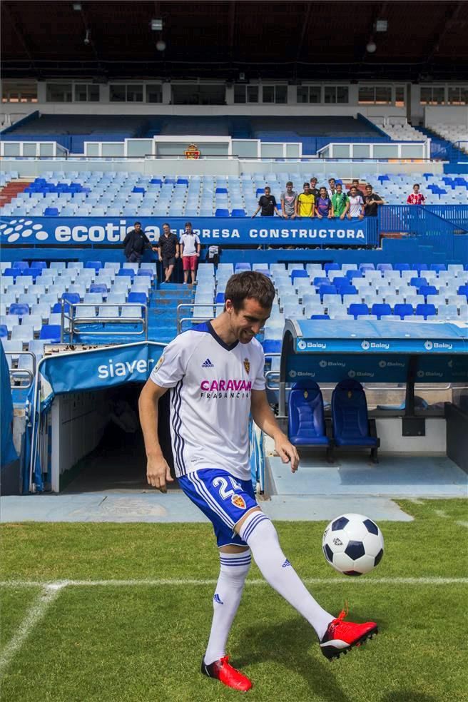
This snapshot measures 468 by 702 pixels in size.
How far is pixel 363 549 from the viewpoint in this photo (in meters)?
4.58

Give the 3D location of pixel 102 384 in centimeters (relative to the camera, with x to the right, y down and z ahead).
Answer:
(-214, 54, 1220)

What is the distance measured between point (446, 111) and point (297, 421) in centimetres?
4169

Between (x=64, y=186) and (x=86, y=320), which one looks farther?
(x=64, y=186)

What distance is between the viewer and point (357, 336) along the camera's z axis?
1126 cm

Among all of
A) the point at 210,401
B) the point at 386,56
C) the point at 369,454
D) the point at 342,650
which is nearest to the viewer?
the point at 342,650

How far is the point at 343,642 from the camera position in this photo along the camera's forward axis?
356 cm

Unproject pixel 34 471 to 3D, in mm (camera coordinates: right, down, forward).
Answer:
(-3182, 1930, 11977)

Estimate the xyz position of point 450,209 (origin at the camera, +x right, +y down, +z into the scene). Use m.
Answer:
(6.51, -4.26, 22.58)

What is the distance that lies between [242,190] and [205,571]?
2310 centimetres

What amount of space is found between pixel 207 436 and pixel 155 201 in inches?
906

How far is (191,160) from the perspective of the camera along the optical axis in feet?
104

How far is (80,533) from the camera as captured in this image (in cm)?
798

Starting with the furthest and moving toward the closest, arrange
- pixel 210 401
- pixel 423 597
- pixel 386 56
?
pixel 386 56 > pixel 423 597 > pixel 210 401

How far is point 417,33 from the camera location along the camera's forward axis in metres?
46.2

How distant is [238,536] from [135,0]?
145 feet

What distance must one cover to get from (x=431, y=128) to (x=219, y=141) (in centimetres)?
1956

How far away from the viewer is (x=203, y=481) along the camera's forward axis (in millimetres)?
4164

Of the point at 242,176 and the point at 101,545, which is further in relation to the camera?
the point at 242,176

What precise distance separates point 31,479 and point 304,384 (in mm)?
4670

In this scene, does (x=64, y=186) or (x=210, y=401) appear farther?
(x=64, y=186)

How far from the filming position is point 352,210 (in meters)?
22.1

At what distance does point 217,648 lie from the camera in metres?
4.25
